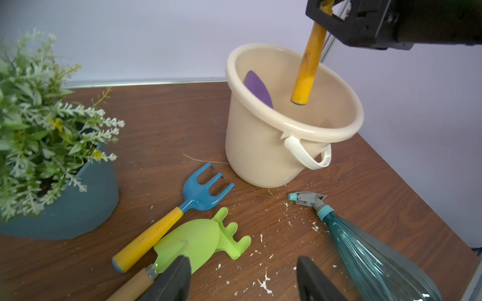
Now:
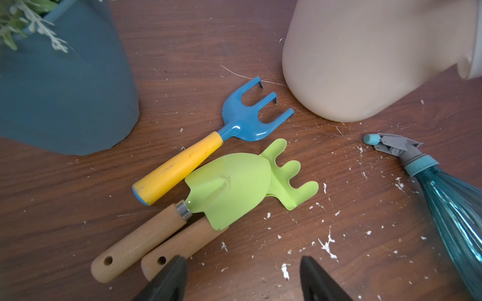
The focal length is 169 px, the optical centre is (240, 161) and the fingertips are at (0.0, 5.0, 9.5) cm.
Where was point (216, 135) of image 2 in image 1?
[178, 210]
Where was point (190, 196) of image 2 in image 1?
[157, 260]
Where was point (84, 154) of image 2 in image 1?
[72, 237]
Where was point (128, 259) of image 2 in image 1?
out of view
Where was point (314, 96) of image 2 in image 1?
[246, 173]
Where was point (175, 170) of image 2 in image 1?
[146, 241]
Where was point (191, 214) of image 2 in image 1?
[157, 274]
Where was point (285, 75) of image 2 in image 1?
[228, 159]
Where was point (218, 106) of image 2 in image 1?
[180, 185]
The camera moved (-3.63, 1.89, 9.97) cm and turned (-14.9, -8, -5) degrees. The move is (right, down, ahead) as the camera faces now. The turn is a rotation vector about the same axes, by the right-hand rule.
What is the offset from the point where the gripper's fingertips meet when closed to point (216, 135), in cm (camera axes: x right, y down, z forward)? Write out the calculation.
Same point in image 1: (178, 210)
Lens distortion: small, but non-square pixels can throw off triangulation
Depth ≈ 19.6 cm
Right of the camera ≈ -2.8 cm
Down from the camera ≈ -2.8 cm
From the fingertips = (right, down, depth) − fingertips = (-2.8, -2.8, 19.6) − (0.0, 5.0, 9.5) = (-2.8, -7.8, 10.1) cm
Between the fingers? no
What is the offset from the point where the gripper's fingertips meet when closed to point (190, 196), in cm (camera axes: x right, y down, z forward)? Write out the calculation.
Same point in image 1: (157, 260)
Lens distortion: small
Without the rotation = (157, 260) rotated by (14.9, 8, 5) degrees = (186, 199)
Shift in x = 186 − 190 = -4 px, too small to triangulate
Depth ≈ 17.2 cm
Right of the camera ≈ -5.2 cm
Down from the camera ≈ 3.3 cm
From the fingertips = (right, down, depth) − fingertips = (-5.2, 3.3, 17.2) − (0.0, 5.0, 9.5) = (-5.2, -1.7, 7.7) cm
Between the fingers? no
